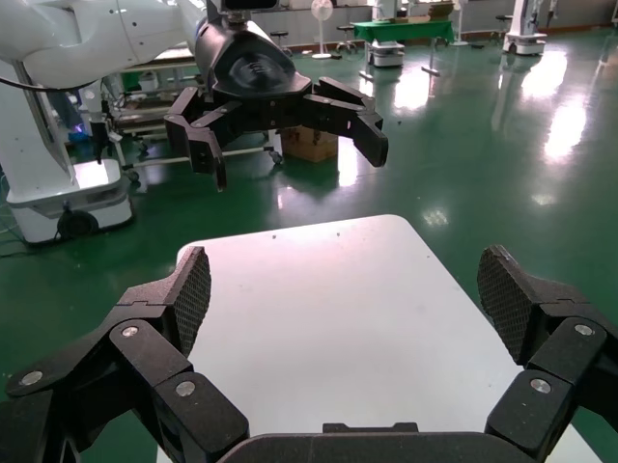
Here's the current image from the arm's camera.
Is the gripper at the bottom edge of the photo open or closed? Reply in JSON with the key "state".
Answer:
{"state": "open"}
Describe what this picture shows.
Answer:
A robot gripper's view over a bare white surface shows another robot arm with a black gripper opposite, in a large room with a shiny floor and more equipment in the background.
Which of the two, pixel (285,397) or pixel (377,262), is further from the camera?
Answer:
pixel (377,262)
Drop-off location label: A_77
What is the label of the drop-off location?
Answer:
A_77
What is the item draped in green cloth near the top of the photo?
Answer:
It is a table with a green cover.
